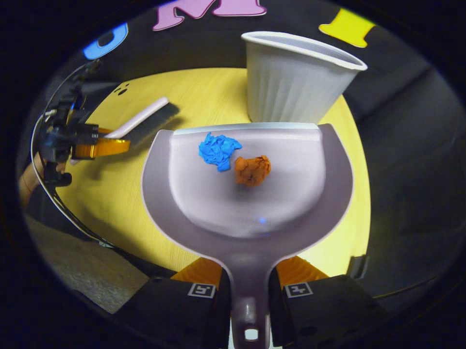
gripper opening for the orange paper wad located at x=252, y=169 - 1.5 inches
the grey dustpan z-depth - 6.3 inches
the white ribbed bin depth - 6.9 inches
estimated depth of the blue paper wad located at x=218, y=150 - 6.7 inches
